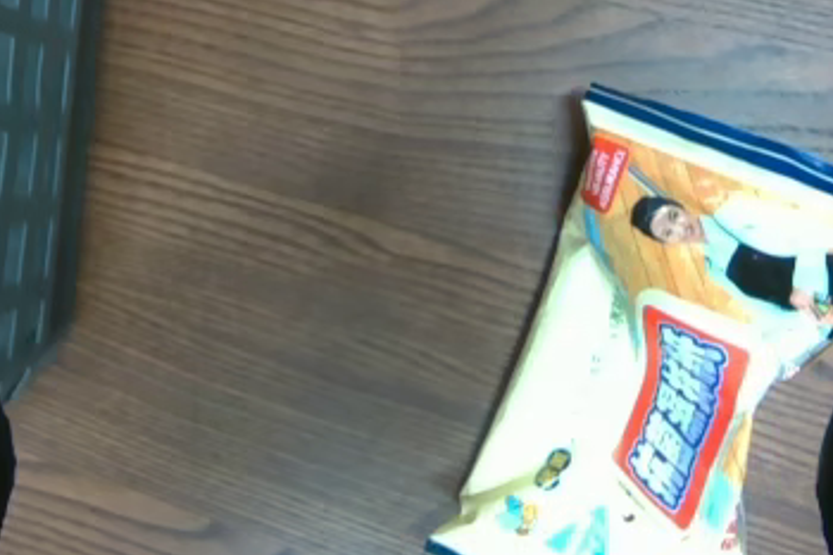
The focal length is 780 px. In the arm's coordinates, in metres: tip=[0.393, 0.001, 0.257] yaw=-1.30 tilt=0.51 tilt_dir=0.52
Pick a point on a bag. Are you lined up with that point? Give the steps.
Bag: pixel (736, 248)
Going straight down, the gripper lands at: (476, 262)
Error right in the picture ≈ 0.099 m
Error up in the picture ≈ 0.012 m
Picture right, in the arm's axes = (cos(yaw), sin(yaw)) = (cos(-1.30), sin(-1.30)) = (0.267, -0.964)
Picture up, in the arm's axes = (-sin(yaw), cos(yaw)) = (0.964, 0.267)
Move = error right * picture right + error up * picture up = 0.099 * (0.267, -0.964) + 0.012 * (0.964, 0.267) = (0.038, -0.092) m
New position = tip + move = (0.393, 0.001) + (0.038, -0.092) = (0.431, -0.091) m
Length of the move = sqrt(0.038^2 + (-0.092)^2) = 0.100 m
Lined up (within 0.02 m)? 0.100 >= 0.02, so no
